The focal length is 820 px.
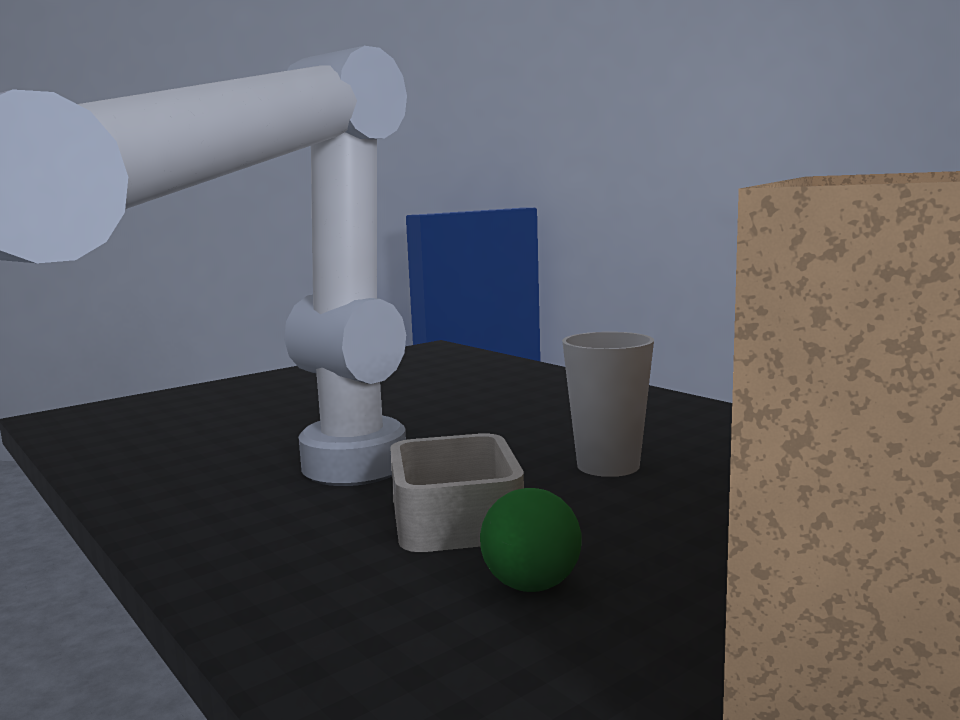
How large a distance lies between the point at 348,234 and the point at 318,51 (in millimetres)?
2533

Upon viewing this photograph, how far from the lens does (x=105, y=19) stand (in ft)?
9.938

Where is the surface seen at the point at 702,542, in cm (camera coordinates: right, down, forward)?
(13.9, 11.4, 51.1)

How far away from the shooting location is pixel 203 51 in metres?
2.977

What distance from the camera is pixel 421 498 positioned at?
505mm

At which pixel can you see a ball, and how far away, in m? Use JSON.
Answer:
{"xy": [530, 539], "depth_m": 0.431}

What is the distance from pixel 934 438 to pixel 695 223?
2619 mm

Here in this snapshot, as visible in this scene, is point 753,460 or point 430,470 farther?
point 430,470

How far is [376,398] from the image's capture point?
0.645 metres

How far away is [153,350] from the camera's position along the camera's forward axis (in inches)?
129.49

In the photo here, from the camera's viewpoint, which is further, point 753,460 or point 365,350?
point 365,350

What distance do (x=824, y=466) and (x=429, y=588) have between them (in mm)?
267

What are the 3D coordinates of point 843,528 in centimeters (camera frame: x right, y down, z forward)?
(11.5, 5.3, 25.9)

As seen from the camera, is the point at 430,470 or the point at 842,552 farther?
the point at 430,470

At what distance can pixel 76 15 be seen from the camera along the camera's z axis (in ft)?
10.004

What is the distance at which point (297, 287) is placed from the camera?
3.100 m

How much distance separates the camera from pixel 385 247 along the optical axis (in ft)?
9.822

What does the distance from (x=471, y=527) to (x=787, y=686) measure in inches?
10.23
